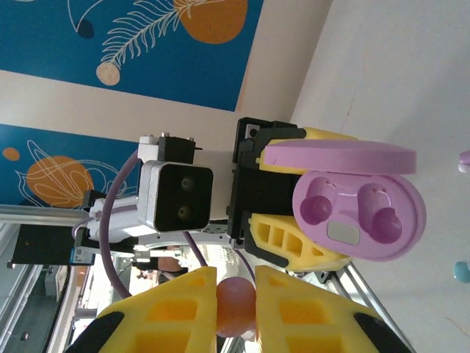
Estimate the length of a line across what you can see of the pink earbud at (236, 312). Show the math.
Actual size: about 1.8 cm
Opposite edges: (236, 276), (236, 337)
Size in the image = 337 - 276 = 61 px
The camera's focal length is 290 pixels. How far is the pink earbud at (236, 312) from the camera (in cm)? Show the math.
Depth = focal length * actual size / size in the image = 290 * 1.8 / 61 = 8.6 cm
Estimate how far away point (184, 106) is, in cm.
71.0
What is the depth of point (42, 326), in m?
4.55
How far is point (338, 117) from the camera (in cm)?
53.8
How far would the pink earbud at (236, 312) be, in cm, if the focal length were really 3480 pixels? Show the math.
Depth = focal length * actual size / size in the image = 3480 * 1.8 / 61 = 102.7 cm
